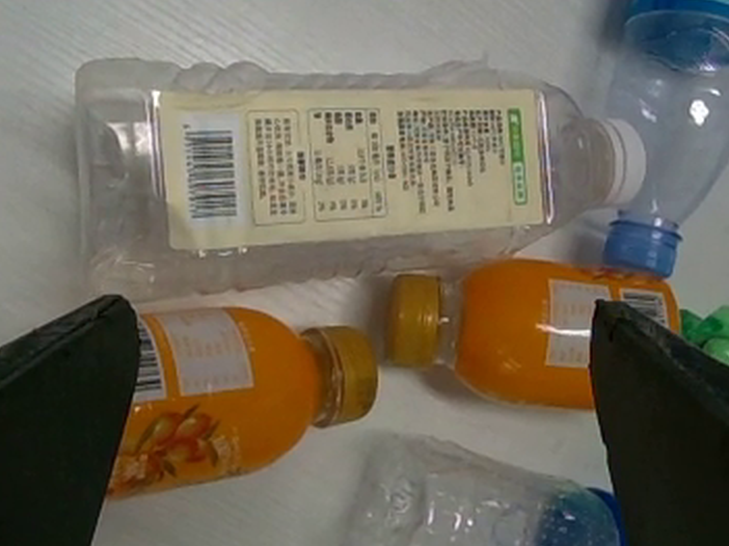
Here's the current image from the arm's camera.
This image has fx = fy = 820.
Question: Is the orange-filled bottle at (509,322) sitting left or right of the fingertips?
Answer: right

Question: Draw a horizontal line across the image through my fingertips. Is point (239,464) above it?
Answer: no

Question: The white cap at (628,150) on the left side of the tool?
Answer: no

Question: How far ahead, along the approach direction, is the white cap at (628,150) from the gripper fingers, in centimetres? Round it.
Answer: 16 centimetres

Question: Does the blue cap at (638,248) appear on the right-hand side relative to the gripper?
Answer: yes

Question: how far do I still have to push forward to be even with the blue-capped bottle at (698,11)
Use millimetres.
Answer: 224 millimetres

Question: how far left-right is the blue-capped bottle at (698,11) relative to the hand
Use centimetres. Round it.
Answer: right by 14 centimetres

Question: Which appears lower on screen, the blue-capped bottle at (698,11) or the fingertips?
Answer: the fingertips

